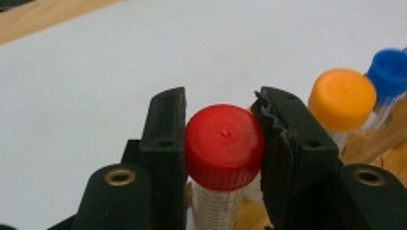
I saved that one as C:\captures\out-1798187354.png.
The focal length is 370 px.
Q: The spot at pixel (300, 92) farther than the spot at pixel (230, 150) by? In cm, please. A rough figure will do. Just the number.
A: 21
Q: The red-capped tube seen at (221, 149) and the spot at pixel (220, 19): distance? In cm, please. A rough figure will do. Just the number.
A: 30
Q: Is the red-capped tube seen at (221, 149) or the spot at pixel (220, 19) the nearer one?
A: red-capped tube seen at (221, 149)
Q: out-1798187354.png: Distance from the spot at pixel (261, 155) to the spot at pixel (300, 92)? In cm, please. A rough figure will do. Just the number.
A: 22
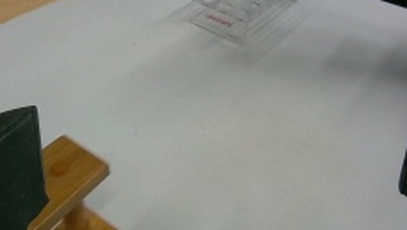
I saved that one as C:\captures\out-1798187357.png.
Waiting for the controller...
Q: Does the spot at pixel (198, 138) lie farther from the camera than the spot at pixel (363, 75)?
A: no
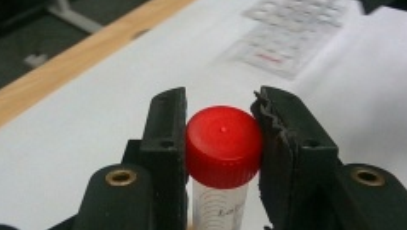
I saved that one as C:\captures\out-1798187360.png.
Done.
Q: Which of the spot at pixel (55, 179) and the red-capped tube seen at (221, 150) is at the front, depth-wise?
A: red-capped tube seen at (221, 150)
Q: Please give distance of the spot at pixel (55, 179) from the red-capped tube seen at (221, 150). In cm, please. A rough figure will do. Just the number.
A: 33
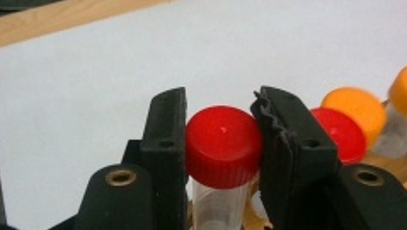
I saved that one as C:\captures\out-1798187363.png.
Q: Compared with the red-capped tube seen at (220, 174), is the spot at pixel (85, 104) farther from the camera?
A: yes
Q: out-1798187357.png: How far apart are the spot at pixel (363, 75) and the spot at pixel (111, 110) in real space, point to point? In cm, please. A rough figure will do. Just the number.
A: 28
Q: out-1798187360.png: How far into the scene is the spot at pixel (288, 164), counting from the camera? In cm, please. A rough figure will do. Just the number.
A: 8
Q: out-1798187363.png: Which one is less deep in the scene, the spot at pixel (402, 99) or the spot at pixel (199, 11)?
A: spot at pixel (402, 99)
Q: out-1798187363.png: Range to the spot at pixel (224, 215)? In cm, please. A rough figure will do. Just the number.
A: 10
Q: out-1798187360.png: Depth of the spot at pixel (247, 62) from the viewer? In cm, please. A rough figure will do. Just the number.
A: 50
